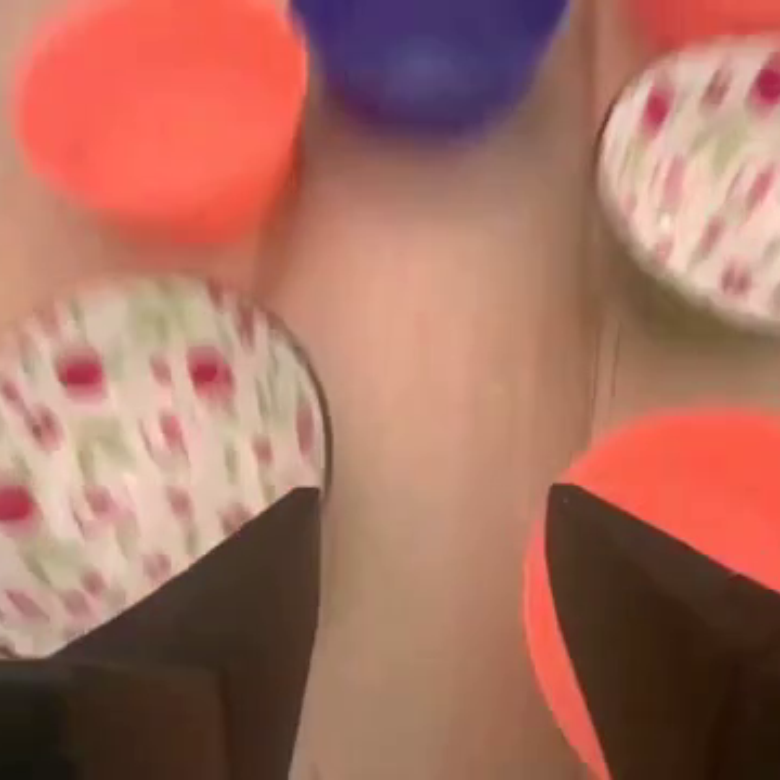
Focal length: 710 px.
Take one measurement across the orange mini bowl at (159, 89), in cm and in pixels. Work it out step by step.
Real span ≈ 10.9 cm
Edge pixels: (16, 121), (300, 121)
Span in the image = 300 − 16 = 284 px
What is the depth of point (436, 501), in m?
0.248
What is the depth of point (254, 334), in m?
0.223
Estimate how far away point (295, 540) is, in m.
0.084
